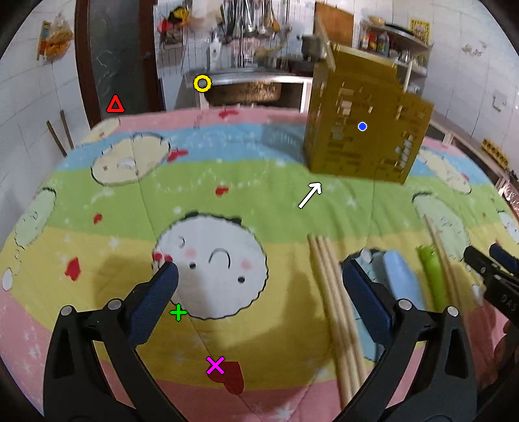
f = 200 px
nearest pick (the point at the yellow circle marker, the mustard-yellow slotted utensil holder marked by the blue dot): The mustard-yellow slotted utensil holder marked by the blue dot
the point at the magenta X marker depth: 94 millimeters
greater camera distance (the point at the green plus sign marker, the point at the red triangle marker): The point at the red triangle marker
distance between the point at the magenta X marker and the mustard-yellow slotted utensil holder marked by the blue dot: 258 millimeters
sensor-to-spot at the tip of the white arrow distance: 221 millimeters
